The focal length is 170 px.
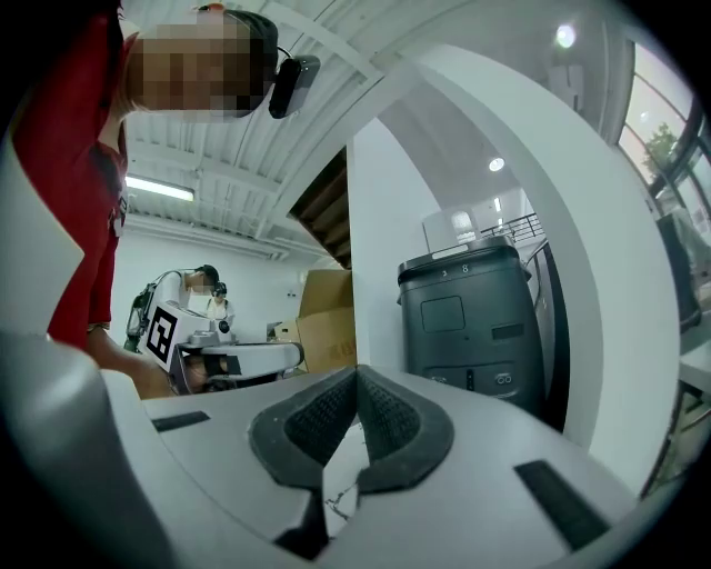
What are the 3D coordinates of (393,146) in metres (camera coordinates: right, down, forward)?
(0.552, -2.103, 2.101)

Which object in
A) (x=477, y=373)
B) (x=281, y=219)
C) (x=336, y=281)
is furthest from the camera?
(x=281, y=219)

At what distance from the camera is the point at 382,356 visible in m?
0.835

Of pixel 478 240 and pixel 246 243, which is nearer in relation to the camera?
pixel 478 240

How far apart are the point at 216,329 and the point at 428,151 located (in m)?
3.594

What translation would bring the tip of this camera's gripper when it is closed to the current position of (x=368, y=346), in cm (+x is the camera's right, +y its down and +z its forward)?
(6.0, 25.5, 69.0)

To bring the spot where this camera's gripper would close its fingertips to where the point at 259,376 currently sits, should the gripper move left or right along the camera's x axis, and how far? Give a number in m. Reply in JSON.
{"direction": "left", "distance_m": 0.093}

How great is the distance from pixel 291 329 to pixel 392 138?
124.51 inches

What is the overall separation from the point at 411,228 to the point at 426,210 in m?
0.916

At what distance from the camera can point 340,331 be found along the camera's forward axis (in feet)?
3.194

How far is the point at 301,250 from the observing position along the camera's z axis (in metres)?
3.287

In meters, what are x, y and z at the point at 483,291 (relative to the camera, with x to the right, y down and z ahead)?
(0.448, 0.028, 0.512)

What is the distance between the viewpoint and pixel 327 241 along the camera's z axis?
2651mm

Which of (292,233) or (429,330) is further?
(292,233)

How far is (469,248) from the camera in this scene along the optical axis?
0.509m

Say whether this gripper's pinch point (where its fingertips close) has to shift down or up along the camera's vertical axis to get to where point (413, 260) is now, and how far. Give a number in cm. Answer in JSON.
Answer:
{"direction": "up", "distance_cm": 14.6}

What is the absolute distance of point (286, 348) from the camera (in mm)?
156

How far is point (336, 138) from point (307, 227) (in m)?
1.456

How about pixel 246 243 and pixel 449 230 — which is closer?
pixel 449 230

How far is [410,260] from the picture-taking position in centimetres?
66.0

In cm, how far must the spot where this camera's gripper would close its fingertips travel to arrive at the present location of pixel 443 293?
59.2

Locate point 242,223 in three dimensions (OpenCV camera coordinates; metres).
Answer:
(-2.128, -1.111, 2.650)

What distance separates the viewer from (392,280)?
1064 mm

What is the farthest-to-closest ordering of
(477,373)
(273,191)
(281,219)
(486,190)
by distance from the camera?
(486,190), (281,219), (273,191), (477,373)

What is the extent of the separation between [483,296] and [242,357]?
671 millimetres

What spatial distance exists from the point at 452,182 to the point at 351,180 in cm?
322.7

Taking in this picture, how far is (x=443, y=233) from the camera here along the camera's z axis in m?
1.621
